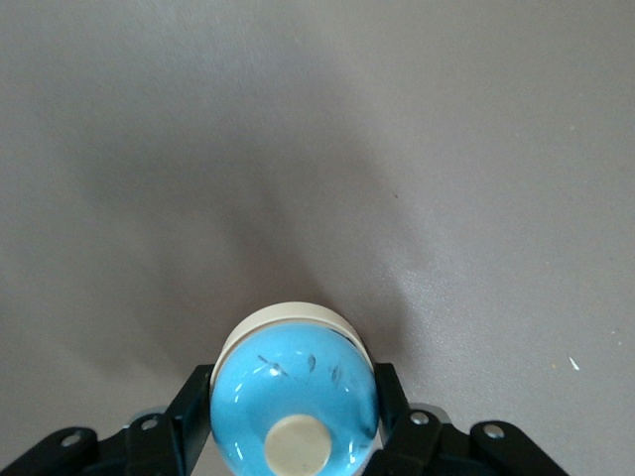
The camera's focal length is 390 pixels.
Need the closer of the spot at pixel (608, 74) and the blue bell at (295, 402) to the camera. The blue bell at (295, 402)
What's the range from the camera to the spot at pixel (252, 121)? Approx. 150 millimetres
Checking: how far is the spot at pixel (564, 370) from my camera right now? Approx. 159 millimetres
i need the depth for the spot at pixel (180, 188) Approx. 152 millimetres
How far is the blue bell at (295, 402) located from the spot at pixel (564, 370)? Approx. 119 millimetres
